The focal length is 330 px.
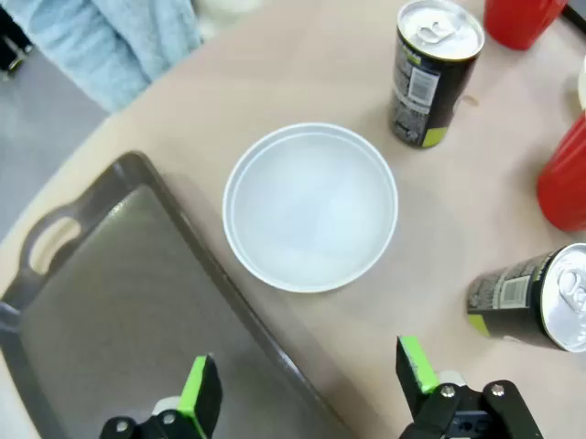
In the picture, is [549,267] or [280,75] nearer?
[549,267]

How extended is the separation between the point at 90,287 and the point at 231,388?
0.534ft

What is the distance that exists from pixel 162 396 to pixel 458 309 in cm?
24.4

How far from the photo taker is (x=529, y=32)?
0.228 meters

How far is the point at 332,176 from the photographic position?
0.815 ft

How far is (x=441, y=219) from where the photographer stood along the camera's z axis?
23.7cm

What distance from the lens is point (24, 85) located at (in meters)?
1.428

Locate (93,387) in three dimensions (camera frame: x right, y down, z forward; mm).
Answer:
(-187, 153, 246)

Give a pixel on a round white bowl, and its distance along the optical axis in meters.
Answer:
(310,206), 0.254 meters

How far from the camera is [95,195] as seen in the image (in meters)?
0.273

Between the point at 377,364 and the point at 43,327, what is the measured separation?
33.0cm

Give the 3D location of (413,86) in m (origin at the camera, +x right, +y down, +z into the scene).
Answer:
(0.073, -0.084, 0.180)

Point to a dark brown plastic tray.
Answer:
(109, 302)

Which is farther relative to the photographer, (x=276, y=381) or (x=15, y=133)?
(x=15, y=133)

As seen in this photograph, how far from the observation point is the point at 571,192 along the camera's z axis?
0.566ft

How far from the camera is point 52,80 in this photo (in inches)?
53.09

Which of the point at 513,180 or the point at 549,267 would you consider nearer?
the point at 549,267

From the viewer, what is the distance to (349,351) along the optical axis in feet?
0.742

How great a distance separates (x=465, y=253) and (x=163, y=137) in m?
0.282
